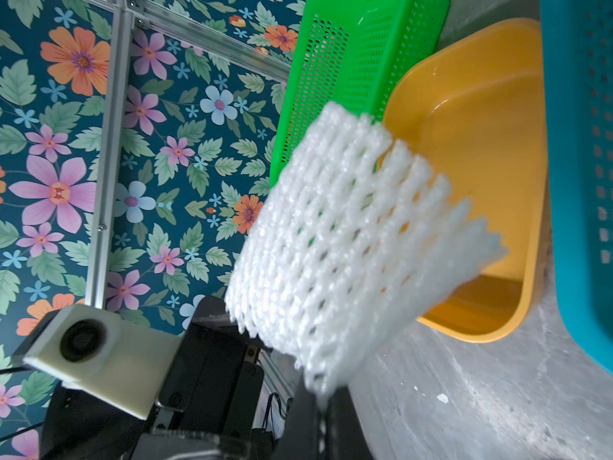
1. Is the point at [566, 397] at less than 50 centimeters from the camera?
Yes.
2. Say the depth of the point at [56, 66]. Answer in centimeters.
It's about 51.3 centimeters away.
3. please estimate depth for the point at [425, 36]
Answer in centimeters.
The camera is 28.9 centimeters from the point at [425, 36].
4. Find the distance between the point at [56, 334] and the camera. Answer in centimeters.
Roughly 14.9 centimeters.
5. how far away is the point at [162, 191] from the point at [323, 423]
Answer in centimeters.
Straight line: 67.8 centimeters.
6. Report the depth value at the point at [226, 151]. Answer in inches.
That's 27.2 inches.
